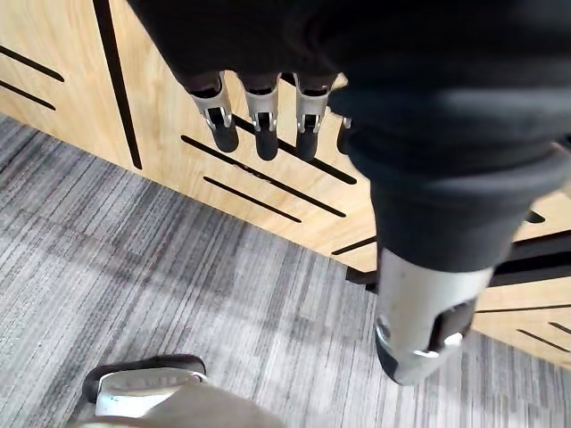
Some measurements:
depth to the point at (106, 169)	645 millimeters
Euclidean the point at (39, 375)–the point at (106, 169)	434 millimeters
camera range to the point at (98, 222)	599 millimeters
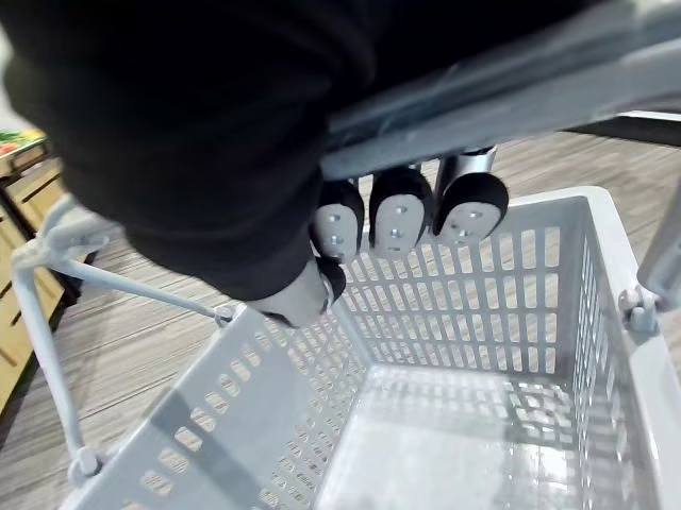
depth to the point at (496, 444)	299 millimeters
Euclidean the point at (194, 434)–the point at (426, 159)	240 millimeters
camera range to the point at (310, 214)	72 millimeters
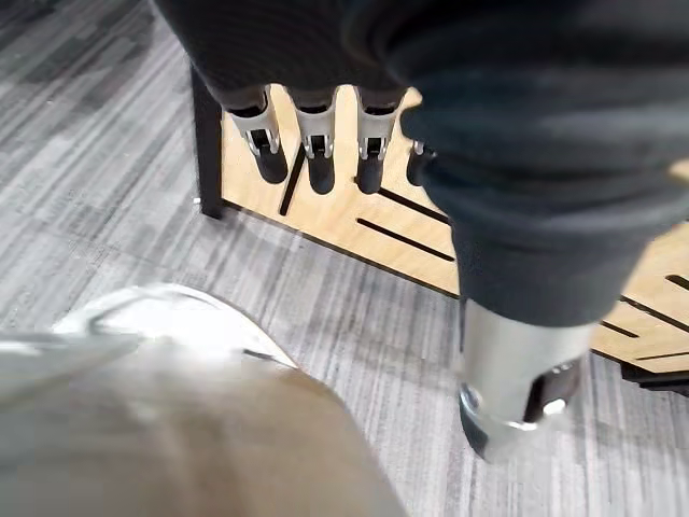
depth to the point at (211, 452)	120 millimeters
Euclidean the point at (53, 178)–the point at (102, 63)	348 millimeters
camera range to the point at (102, 63)	784 millimeters
